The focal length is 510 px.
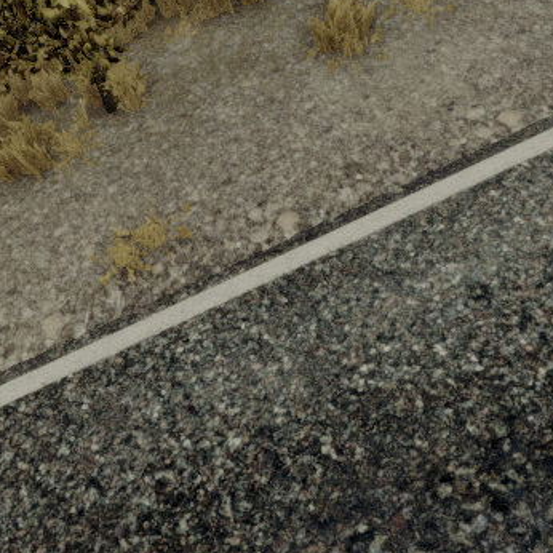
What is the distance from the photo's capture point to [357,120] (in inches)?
177

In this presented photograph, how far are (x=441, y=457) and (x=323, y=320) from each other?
1.06 meters

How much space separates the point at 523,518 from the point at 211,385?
182 centimetres

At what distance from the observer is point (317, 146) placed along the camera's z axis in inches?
174

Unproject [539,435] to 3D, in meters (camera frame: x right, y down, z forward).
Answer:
(1.39, 0.84, 2.83)

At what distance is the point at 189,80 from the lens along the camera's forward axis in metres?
5.09

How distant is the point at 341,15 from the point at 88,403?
157 inches

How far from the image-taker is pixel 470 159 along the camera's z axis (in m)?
4.00

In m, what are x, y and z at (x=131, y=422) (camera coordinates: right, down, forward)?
(-0.93, 0.92, 3.19)

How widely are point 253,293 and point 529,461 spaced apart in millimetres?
1890

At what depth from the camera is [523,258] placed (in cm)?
341

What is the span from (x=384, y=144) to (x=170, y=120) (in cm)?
202

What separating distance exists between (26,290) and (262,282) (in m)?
2.00

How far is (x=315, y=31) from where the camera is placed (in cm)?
484

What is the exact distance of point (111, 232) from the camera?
4.25 meters

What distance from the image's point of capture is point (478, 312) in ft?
10.7

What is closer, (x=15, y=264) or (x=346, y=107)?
(x=15, y=264)

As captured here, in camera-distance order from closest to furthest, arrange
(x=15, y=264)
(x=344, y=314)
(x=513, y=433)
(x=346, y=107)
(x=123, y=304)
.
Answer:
(x=513, y=433), (x=344, y=314), (x=123, y=304), (x=15, y=264), (x=346, y=107)

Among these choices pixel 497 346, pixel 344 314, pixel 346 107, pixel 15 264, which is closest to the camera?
pixel 497 346

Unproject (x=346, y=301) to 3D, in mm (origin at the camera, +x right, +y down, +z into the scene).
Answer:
(448, 162, 3433)

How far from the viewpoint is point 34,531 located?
9.56ft

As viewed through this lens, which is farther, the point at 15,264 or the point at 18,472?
the point at 15,264

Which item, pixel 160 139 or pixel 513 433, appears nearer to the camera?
pixel 513 433
